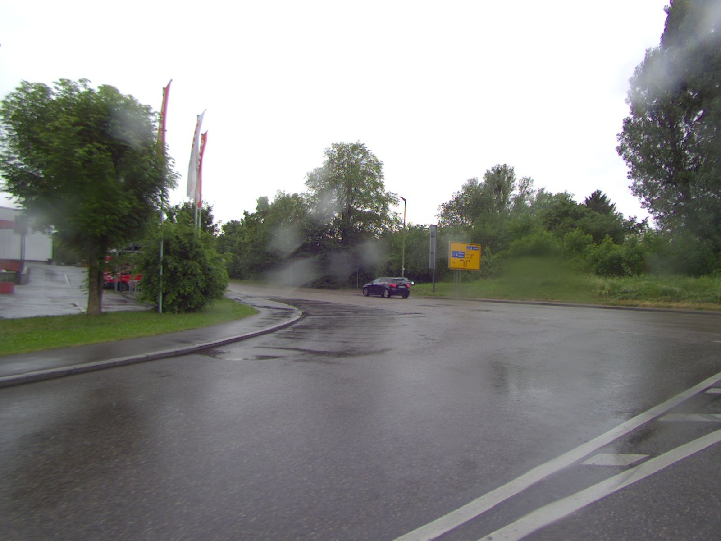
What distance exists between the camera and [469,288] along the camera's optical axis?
32.4 metres

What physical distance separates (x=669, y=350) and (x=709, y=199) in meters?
29.2

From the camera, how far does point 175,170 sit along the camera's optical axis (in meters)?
12.0

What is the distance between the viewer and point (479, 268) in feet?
125

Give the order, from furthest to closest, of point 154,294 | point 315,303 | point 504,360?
1. point 315,303
2. point 154,294
3. point 504,360

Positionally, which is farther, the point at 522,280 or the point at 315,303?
the point at 315,303

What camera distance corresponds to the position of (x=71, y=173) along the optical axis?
1039cm

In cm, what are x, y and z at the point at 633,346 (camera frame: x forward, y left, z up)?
(920, -556, -149)

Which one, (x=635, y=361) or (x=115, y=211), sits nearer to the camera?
(x=635, y=361)

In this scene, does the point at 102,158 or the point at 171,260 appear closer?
the point at 102,158

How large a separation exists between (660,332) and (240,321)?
35.1 ft

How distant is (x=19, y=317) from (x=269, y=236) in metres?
46.2

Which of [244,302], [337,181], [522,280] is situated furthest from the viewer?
[337,181]

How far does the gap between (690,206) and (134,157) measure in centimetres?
3728

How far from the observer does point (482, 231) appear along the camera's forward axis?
5170cm

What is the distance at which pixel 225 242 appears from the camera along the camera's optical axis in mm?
69508

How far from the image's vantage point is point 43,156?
399 inches

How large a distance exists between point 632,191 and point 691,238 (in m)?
5.88

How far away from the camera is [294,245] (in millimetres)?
49390

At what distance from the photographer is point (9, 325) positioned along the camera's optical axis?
9.74m

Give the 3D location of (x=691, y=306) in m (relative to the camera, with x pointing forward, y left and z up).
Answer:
(20.58, -15.01, -1.57)

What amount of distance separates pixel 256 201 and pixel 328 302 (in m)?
22.9

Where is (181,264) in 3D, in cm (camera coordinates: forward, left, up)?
(1437, 586, 19)
